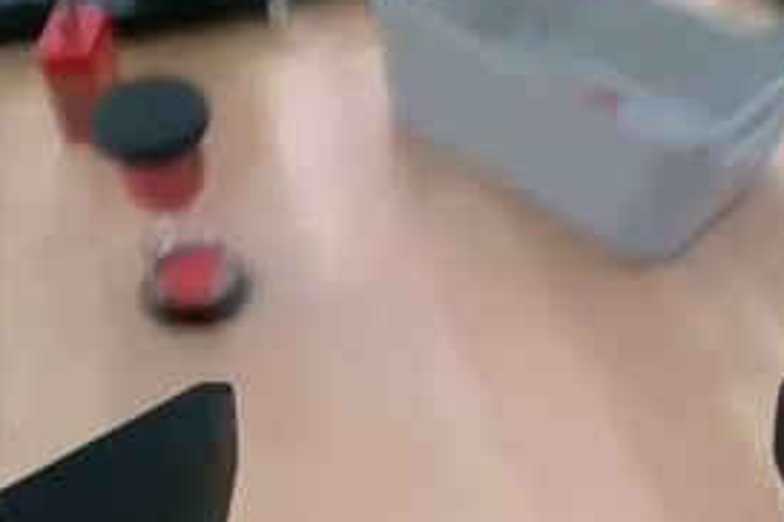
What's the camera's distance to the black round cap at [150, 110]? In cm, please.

around 35.0 cm

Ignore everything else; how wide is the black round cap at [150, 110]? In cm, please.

around 4.3 cm

